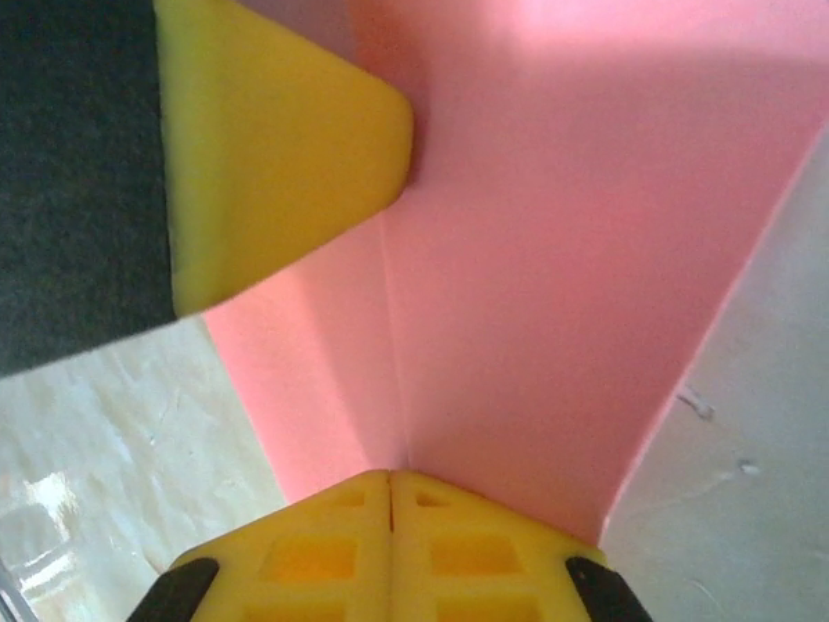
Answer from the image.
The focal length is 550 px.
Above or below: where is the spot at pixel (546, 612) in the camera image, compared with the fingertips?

below

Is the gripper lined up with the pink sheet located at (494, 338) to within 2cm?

no

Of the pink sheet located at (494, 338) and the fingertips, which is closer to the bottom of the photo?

the fingertips

